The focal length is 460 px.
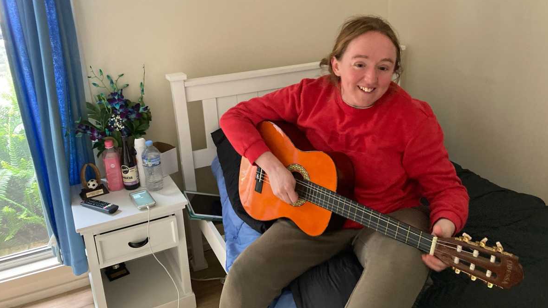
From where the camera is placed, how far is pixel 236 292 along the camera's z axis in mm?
1313

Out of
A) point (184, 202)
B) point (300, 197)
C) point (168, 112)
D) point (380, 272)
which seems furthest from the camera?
point (168, 112)

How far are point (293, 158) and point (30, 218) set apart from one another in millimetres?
1328

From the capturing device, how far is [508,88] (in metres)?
2.00

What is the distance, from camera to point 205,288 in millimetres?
2106

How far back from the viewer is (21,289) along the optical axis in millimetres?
2015

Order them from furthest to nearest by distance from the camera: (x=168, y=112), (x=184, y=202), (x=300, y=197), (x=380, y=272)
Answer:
(x=168, y=112) > (x=184, y=202) > (x=300, y=197) > (x=380, y=272)

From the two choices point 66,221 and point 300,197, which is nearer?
point 300,197

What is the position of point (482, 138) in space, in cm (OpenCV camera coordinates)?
(97, -7, 216)

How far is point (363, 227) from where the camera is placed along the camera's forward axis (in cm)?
142

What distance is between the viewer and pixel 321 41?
2361 millimetres

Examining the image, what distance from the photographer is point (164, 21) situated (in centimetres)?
197

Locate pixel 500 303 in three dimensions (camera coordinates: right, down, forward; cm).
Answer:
(60, 39, 122)

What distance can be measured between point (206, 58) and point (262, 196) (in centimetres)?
84

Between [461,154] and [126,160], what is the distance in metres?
1.57

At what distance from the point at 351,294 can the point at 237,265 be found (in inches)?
13.5

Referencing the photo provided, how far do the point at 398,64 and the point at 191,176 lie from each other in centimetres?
106

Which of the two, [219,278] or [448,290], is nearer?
[448,290]

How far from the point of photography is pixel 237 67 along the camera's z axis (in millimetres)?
2182

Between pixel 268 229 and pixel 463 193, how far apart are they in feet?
1.96

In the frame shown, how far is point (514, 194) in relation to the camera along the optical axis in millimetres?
1788

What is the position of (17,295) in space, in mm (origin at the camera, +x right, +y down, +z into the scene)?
(-1117, 615, 2017)

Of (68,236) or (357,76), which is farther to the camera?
(68,236)
